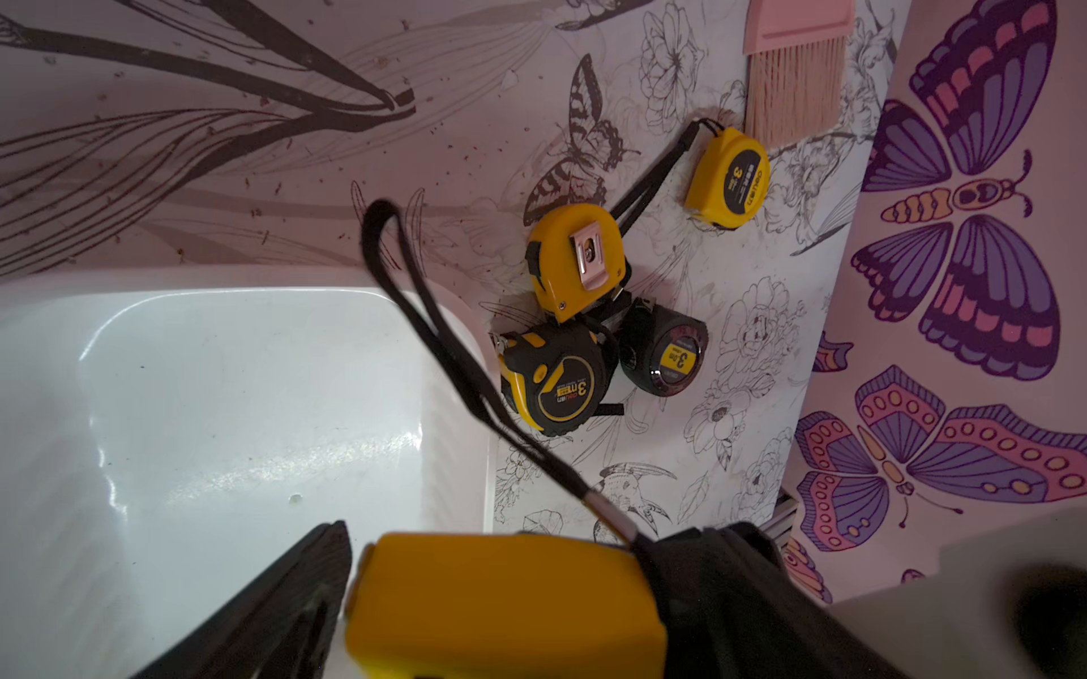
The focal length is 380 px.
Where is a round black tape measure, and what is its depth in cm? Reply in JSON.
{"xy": [662, 338], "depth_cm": 24.8}
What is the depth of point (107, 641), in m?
0.172
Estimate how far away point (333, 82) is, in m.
0.157
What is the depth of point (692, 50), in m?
0.235
